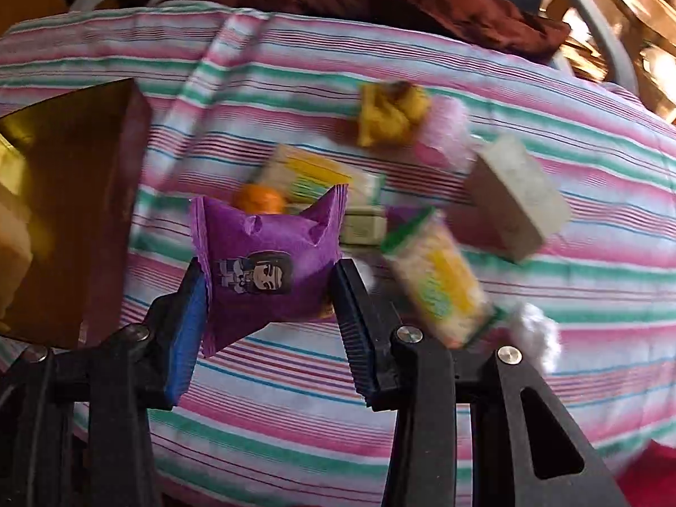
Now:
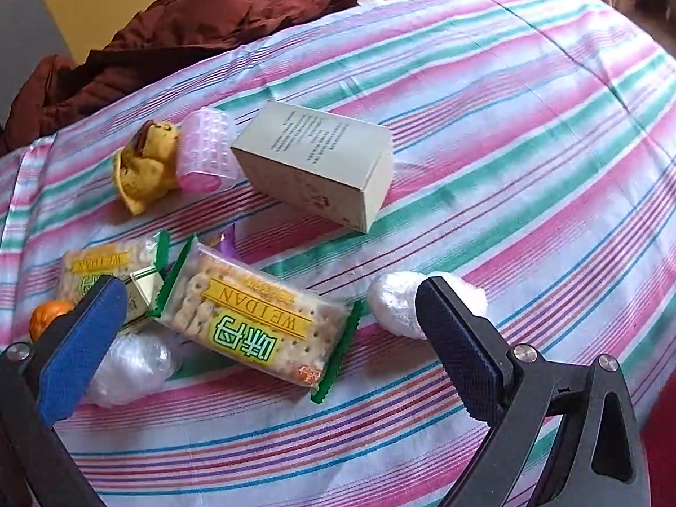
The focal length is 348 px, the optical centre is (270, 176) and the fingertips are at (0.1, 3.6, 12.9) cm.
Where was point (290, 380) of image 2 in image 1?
[440, 339]
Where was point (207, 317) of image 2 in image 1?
[423, 272]
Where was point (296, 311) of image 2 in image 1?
[470, 296]
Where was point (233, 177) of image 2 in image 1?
[455, 168]
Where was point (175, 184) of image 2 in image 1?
[408, 143]
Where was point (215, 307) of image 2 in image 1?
[431, 268]
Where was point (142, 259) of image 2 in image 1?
[363, 191]
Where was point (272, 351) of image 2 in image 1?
[444, 315]
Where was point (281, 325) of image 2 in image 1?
[458, 301]
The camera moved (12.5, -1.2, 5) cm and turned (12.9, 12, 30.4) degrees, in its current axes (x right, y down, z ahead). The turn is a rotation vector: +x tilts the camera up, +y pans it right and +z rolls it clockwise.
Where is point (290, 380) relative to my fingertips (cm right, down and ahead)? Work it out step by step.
In image 1: (440, 339)
Lens distortion: too large to triangulate
Estimated depth ≈ 16.0 cm
Right of the camera ≈ 1.0 cm
Down from the camera ≈ 10.7 cm
From the fingertips = (right, down, depth) - fingertips = (1.0, 10.7, 16.0) - (0.1, 3.6, 12.9) = (0.9, 7.1, 3.1) cm
Would closing now pinch that exact spot? no
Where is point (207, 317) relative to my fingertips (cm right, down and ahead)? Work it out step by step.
In image 1: (423, 272)
Lens distortion: too large to triangulate
Estimated depth ≈ 17.3 cm
Right of the camera ≈ -3.4 cm
Down from the camera ≈ 7.5 cm
From the fingertips = (right, down, depth) - fingertips = (-3.4, 7.5, 17.3) - (0.1, 3.6, 12.9) = (-3.5, 3.9, 4.4) cm
Would closing now pinch that exact spot? no
